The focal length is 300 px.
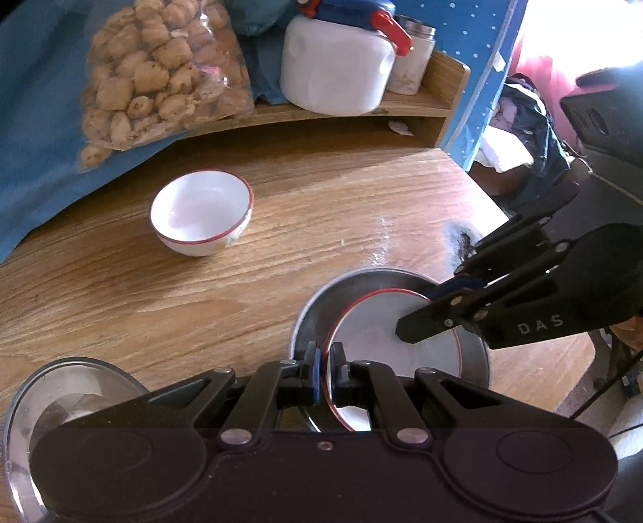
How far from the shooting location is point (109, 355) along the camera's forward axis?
0.586ft

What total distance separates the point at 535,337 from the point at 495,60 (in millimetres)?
498

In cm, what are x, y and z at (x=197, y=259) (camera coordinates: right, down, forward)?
(-10.8, -1.4, 23.9)

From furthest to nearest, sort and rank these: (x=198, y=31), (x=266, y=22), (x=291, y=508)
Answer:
(x=266, y=22) → (x=198, y=31) → (x=291, y=508)

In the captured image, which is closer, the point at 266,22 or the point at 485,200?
the point at 266,22

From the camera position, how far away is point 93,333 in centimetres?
18.4

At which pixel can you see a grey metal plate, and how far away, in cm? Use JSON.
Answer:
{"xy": [318, 306], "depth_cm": 16.9}

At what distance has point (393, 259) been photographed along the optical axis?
26.8 cm

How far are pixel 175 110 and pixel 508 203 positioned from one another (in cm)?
161.1

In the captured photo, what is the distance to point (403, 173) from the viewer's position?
0.347m

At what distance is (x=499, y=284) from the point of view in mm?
126

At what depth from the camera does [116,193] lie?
26.6 centimetres

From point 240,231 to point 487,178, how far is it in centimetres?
131.8

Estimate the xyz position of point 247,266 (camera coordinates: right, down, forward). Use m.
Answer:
(-0.064, -0.008, 0.242)

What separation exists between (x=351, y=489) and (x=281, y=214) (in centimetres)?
25.8

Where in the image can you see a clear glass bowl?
(52, 398)

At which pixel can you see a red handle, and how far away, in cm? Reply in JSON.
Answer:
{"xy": [392, 32], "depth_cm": 20.2}

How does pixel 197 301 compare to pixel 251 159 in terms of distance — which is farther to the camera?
pixel 251 159

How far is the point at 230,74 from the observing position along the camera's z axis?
0.205 metres

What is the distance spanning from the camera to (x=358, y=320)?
16.9 centimetres

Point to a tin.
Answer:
[414, 52]

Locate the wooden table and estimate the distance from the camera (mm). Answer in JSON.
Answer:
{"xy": [302, 209], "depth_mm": 286}
